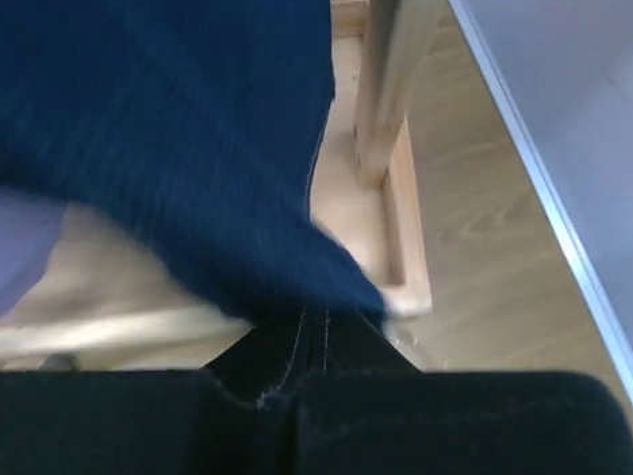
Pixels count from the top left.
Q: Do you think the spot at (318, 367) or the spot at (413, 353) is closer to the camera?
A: The spot at (318, 367)
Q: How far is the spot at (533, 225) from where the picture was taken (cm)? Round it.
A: 39 cm
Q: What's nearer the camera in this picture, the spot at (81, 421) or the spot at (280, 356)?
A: The spot at (81, 421)
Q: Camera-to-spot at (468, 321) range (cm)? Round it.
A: 37 cm
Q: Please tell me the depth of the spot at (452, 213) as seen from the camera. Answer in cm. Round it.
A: 39 cm
